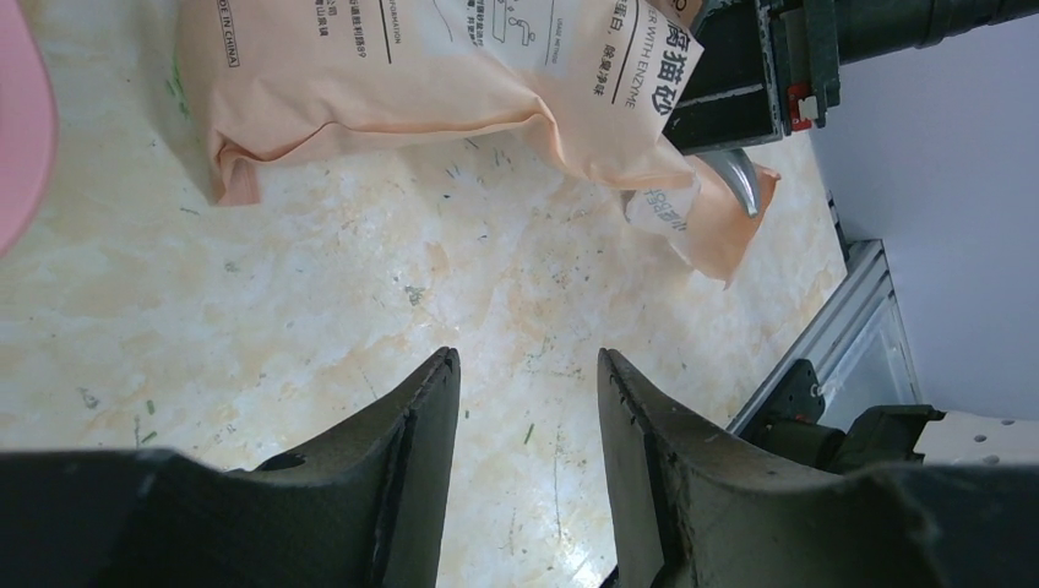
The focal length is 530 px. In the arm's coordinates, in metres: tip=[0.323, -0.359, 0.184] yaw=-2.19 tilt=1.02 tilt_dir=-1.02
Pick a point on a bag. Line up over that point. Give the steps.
Bag: pixel (322, 79)
Where the gripper would land: (364, 339)
Gap right in the image ~ -0.039 m
Gap up in the image ~ 0.108 m
Image right, in the arm's axes = (cos(yaw), sin(yaw)) = (cos(-2.19), sin(-2.19)) = (-0.580, -0.814)
Image up, in the arm's axes = (-sin(yaw), cos(yaw)) = (0.814, -0.580)
Move = gap right * image right + gap up * image up = -0.039 * (-0.580, -0.814) + 0.108 * (0.814, -0.580) = (0.111, -0.031) m
New position = tip + move = (0.323, -0.359) + (0.111, -0.031) = (0.434, -0.390) m
Distance to move = sqrt(0.111**2 + (-0.031)**2) = 0.115 m
Lined up before moving (within 0.02 m)? 0.115 >= 0.02, so no
